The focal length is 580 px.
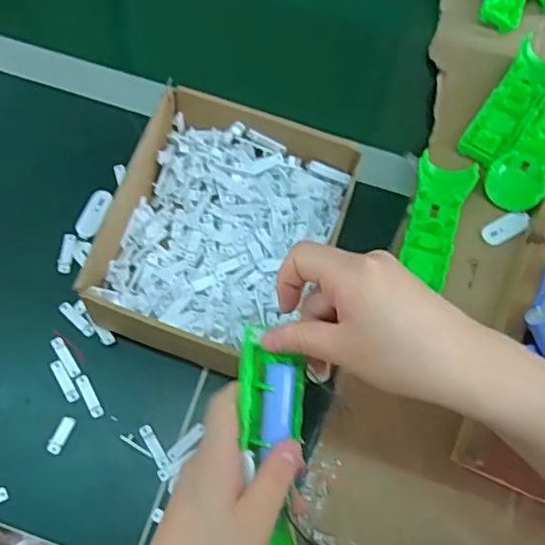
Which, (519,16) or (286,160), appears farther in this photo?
(519,16)

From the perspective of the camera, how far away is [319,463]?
460 millimetres

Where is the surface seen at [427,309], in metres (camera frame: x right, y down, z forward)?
(0.082, 0.021, 0.320)

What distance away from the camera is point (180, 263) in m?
0.509

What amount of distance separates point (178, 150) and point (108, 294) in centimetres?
15.5

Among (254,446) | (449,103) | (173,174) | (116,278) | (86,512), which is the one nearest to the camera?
(254,446)

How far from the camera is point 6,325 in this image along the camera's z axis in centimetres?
47.9

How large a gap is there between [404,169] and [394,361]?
314mm

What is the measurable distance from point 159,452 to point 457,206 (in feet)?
1.115

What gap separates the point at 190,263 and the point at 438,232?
0.725 ft

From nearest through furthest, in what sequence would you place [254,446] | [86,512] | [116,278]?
[254,446]
[86,512]
[116,278]

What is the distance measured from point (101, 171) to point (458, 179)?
1.077 feet

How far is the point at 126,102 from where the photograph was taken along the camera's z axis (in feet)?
1.904

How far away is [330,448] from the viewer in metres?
0.466

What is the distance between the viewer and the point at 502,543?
0.442 metres

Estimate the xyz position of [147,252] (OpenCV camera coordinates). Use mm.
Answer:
(-109, -16, 502)

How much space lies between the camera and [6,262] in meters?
0.502

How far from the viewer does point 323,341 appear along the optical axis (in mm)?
335

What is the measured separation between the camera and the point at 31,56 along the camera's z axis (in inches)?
23.62

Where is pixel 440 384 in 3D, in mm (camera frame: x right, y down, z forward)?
(89, 61, 315)

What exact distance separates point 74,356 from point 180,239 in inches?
5.49

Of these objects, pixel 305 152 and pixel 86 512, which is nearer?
pixel 86 512
